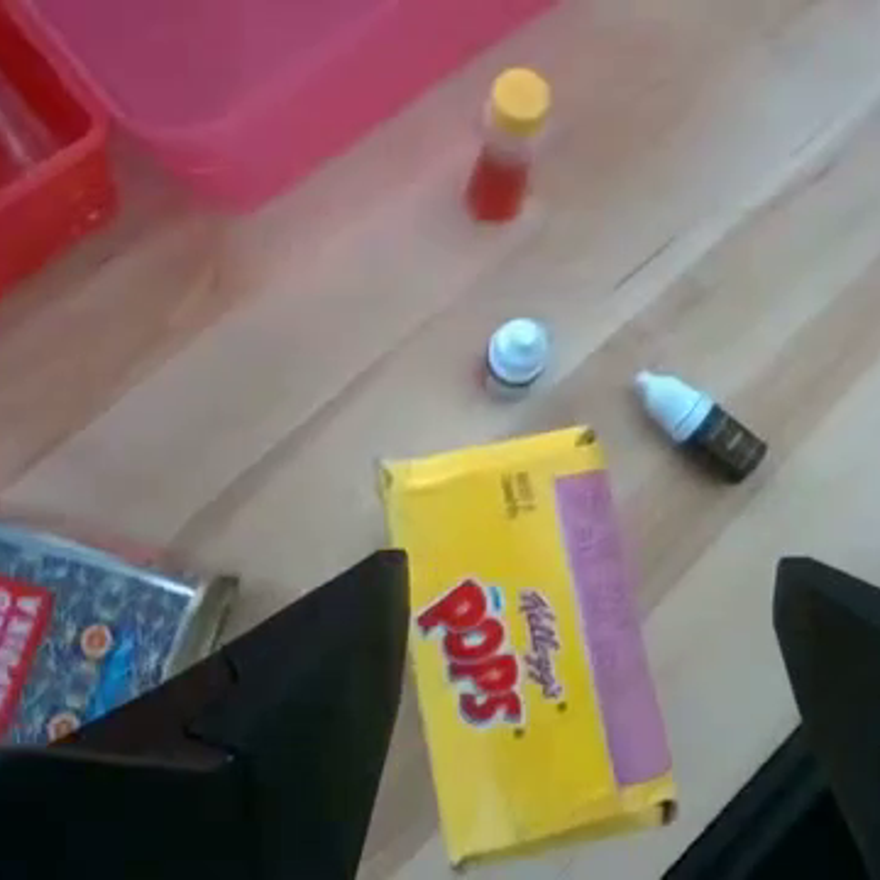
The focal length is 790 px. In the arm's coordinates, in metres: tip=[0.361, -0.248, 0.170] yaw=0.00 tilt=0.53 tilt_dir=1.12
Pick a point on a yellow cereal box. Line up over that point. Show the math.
Yellow cereal box: at (546, 734)
Spot straight below the gripper: (543, 577)
Offset right in the image ≈ 0.000 m
Offset up in the image ≈ -0.026 m
Image right, in the arm's axes = (cos(yaw), sin(yaw)) = (cos(0.00), sin(0.00)) = (1.000, 0.000)
Image up, in the arm's axes = (-sin(yaw), cos(yaw)) = (0.000, 1.000)
Move = offset right × image right + offset up × image up = 0.000 × (1.000, 0.000) + (-0.026) × (0.000, 1.000) = (0.000, -0.026) m
Target = tip + move = (0.361, -0.248) + (0.000, -0.026) = (0.361, -0.274) m
Distance to move = √(0.000² + (-0.026)²) = 0.026 m
Lined up before moving (within 0.02 m)? 0.026 ≥ 0.02, so no
